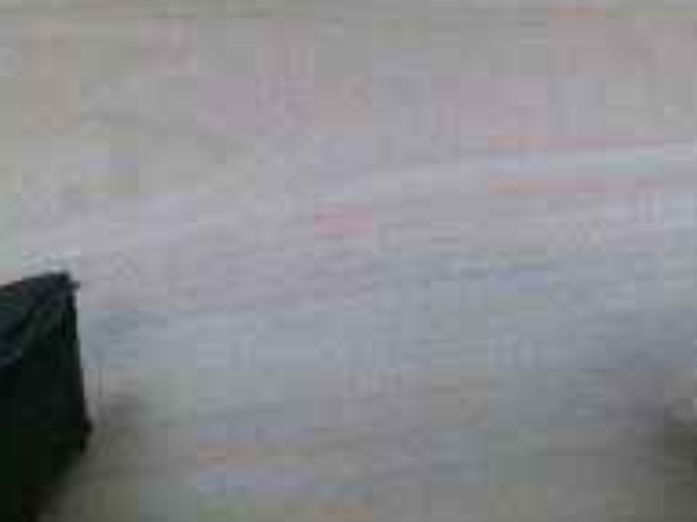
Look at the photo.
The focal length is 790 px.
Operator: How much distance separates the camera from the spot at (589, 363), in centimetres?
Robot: The depth is 11.0 cm.
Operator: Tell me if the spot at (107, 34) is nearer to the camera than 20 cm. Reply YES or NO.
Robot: YES
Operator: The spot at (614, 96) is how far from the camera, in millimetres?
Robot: 133 mm from the camera.
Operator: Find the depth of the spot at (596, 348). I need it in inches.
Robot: It's about 4.4 in away.
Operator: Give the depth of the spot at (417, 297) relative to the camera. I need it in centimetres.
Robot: Looks like 11.5 cm.
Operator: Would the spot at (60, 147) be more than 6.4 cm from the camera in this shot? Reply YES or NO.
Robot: YES
